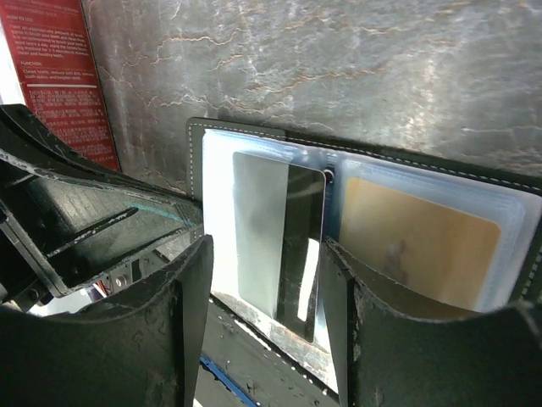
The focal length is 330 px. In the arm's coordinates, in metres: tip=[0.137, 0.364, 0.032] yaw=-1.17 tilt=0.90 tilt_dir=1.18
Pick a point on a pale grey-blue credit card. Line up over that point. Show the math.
Pale grey-blue credit card: at (275, 241)
Spot straight below the gripper: (279, 237)
Error right in the image ≈ -0.002 m
Error up in the image ≈ -0.002 m
Image right, in the arm's axes = (cos(yaw), sin(yaw)) = (cos(-1.17), sin(-1.17)) = (0.390, -0.921)
Image up, in the arm's axes = (-sin(yaw), cos(yaw)) = (0.921, 0.390)
Move = error right * image right + error up * image up = -0.002 * (0.390, -0.921) + (-0.002) * (0.921, 0.390) = (-0.003, 0.001) m
Target = tip + move = (0.137, 0.364) + (-0.003, 0.001) = (0.134, 0.365) m
Distance to move = sqrt((-0.003)^2 + 0.001^2) = 0.003 m
Already lined up (within 0.02 m)? 0.003 < 0.02, so yes
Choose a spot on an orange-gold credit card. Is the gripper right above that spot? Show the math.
Orange-gold credit card: at (415, 245)
Spot straight below the gripper: (279, 237)
Error right in the image ≈ 0.060 m
Error up in the image ≈ 0.011 m (measured in the arm's xy plane; from this camera angle, the point appears below the landing spot)
Image right, in the arm's axes = (cos(yaw), sin(yaw)) = (cos(-1.17), sin(-1.17)) = (0.390, -0.921)
Image up, in the arm's axes = (-sin(yaw), cos(yaw)) = (0.921, 0.390)
Move = error right * image right + error up * image up = 0.060 * (0.390, -0.921) + 0.011 * (0.921, 0.390) = (0.034, -0.051) m
Target = tip + move = (0.137, 0.364) + (0.034, -0.051) = (0.171, 0.313) m
Distance to move = sqrt(0.034^2 + (-0.051)^2) = 0.061 m
Lined up (within 0.02 m)? 0.061 >= 0.02, so no
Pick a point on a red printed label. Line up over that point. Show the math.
Red printed label: at (60, 76)
Spot straight below the gripper: (279, 237)
Error right in the image ≈ -0.183 m
Error up in the image ≈ 0.080 m
Image right, in the arm's axes = (cos(yaw), sin(yaw)) = (cos(-1.17), sin(-1.17)) = (0.390, -0.921)
Image up, in the arm's axes = (-sin(yaw), cos(yaw)) = (0.921, 0.390)
Move = error right * image right + error up * image up = -0.183 * (0.390, -0.921) + 0.080 * (0.921, 0.390) = (0.002, 0.200) m
Target = tip + move = (0.137, 0.364) + (0.002, 0.200) = (0.139, 0.564) m
Distance to move = sqrt(0.002^2 + 0.200^2) = 0.200 m
Already lined up (within 0.02 m)? 0.200 >= 0.02, so no
